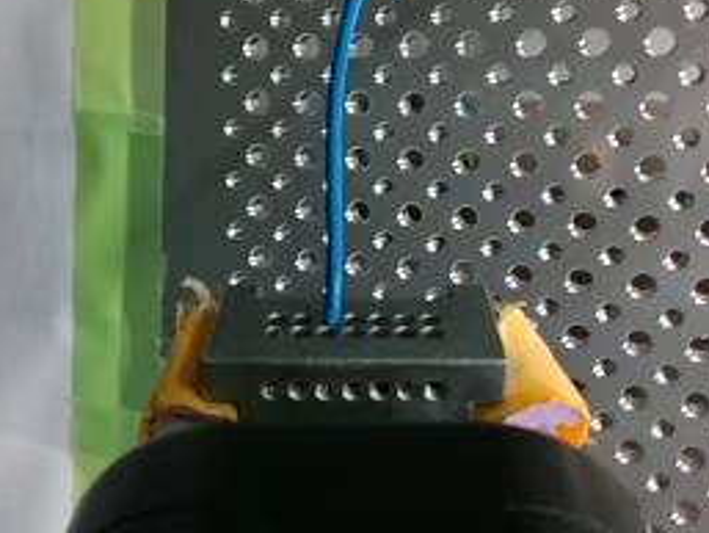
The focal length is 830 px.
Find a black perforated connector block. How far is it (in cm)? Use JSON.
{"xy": [406, 365], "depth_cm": 10.7}
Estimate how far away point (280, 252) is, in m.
0.321
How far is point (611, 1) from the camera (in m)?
0.268
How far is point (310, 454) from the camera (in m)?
0.080
